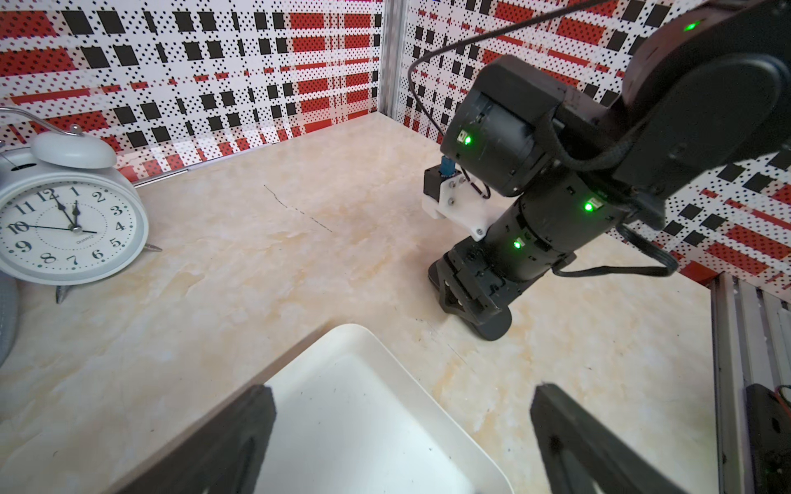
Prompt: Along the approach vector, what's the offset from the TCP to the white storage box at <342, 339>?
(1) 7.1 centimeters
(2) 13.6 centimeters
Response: (2) 13.6 centimeters

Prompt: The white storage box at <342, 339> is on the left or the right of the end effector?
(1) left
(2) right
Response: (1) left

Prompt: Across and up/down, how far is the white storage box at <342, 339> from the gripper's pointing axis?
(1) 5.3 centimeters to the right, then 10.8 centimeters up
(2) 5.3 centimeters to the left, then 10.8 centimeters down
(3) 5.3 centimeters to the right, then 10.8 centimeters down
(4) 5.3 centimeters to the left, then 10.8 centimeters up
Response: (2) 5.3 centimeters to the left, then 10.8 centimeters down

